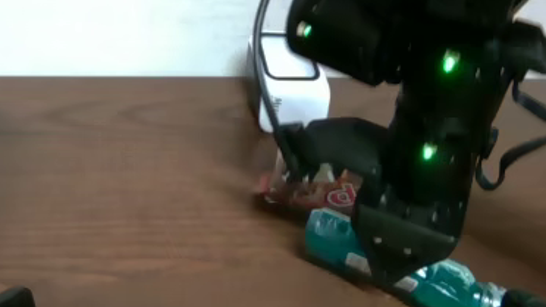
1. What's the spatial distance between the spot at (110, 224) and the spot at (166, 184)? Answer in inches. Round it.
roughly 3 inches
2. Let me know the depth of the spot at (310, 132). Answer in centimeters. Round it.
Maybe 33 centimeters.
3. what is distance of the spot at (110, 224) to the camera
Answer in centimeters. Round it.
42 centimeters or so.
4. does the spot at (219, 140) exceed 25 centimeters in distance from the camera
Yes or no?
Yes
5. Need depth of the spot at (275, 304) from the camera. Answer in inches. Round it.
The camera is 15 inches from the spot at (275, 304).
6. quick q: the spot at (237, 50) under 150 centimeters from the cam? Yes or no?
Yes
